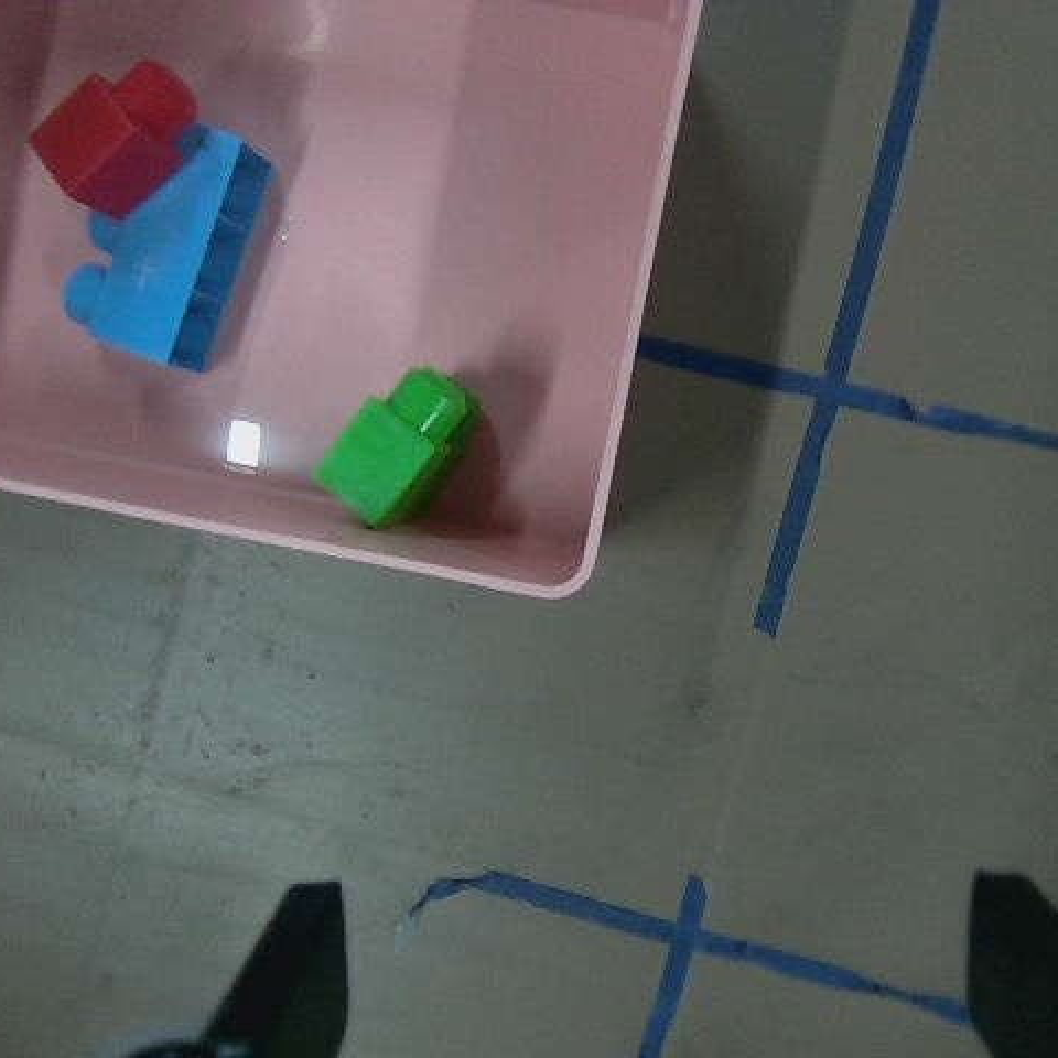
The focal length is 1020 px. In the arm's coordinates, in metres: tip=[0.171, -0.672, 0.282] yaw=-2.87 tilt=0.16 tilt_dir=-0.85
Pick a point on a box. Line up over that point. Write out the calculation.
Box: at (470, 153)
Spot straight below the gripper: (657, 697)
Offset right in the image ≈ -0.073 m
Offset up in the image ≈ 0.228 m
Image right, in the arm's axes = (cos(yaw), sin(yaw)) = (cos(-2.87), sin(-2.87)) = (-0.963, -0.268)
Image up, in the arm's axes = (-sin(yaw), cos(yaw)) = (0.268, -0.963)
Move = offset right × image right + offset up × image up = -0.073 × (-0.963, -0.268) + 0.228 × (0.268, -0.963) = (0.131, -0.200) m
Target = tip + move = (0.171, -0.672) + (0.131, -0.200) = (0.302, -0.872) m
Length of the move = √(0.131² + (-0.200)²) = 0.239 m
Lined up to begin with (within 0.02 m)? 0.239 ≥ 0.02, so no
